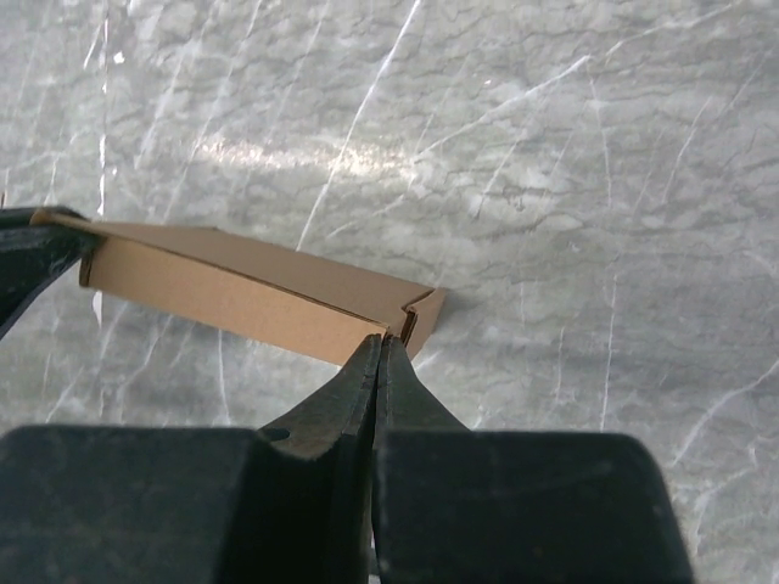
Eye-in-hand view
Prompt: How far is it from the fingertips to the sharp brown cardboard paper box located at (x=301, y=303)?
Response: 34 millimetres

